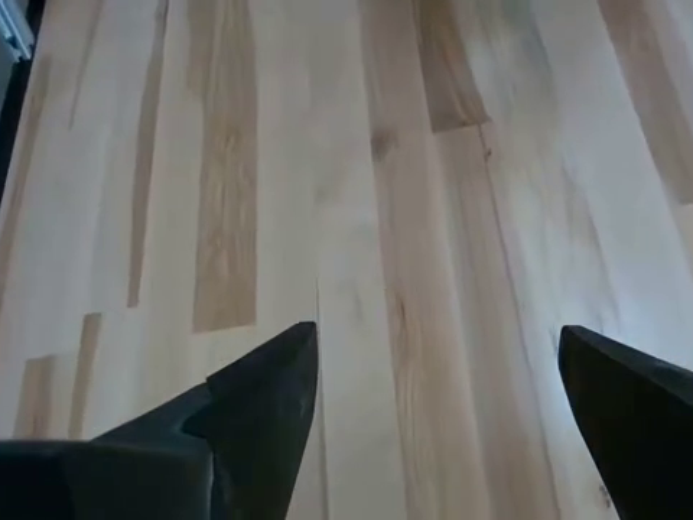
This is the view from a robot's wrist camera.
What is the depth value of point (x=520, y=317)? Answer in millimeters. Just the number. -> 261
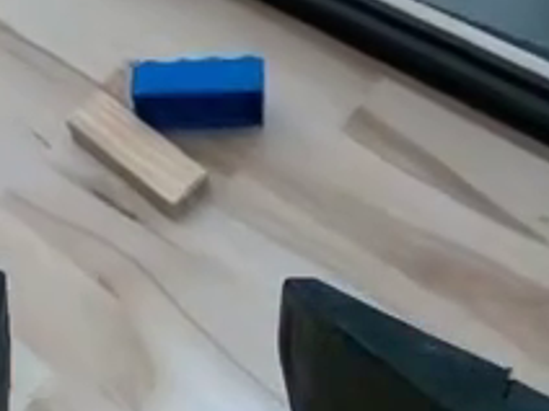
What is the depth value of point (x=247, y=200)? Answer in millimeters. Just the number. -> 410
